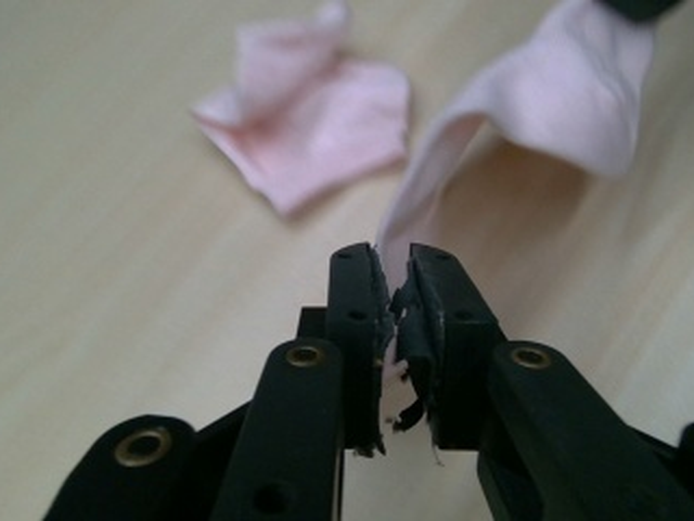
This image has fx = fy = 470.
Give the pixel coordinates of a pink sock. <549, 103>
